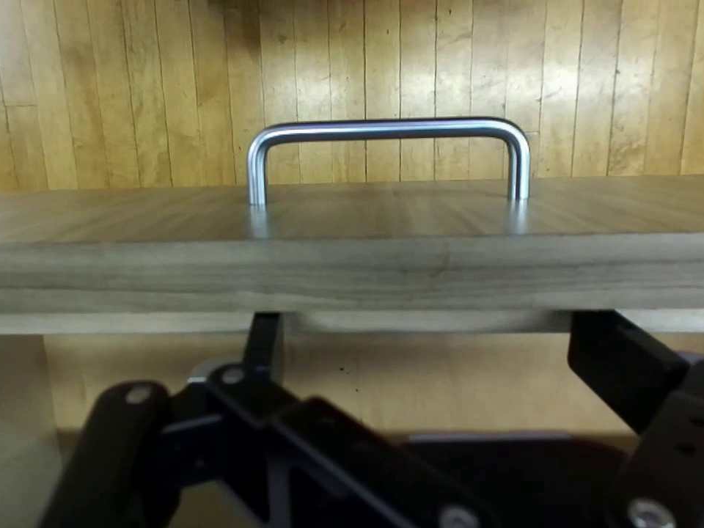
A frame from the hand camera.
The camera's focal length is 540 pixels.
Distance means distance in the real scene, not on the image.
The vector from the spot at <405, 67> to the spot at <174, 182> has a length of 44.8 cm.
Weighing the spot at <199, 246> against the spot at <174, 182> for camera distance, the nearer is the spot at <199, 246>.
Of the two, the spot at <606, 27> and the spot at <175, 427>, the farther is the spot at <606, 27>.
